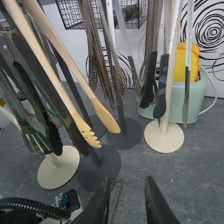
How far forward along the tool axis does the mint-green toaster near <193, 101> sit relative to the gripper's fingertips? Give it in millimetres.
Still 310mm.
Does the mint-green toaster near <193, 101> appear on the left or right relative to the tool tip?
Right for the mint-green toaster near <193, 101>.
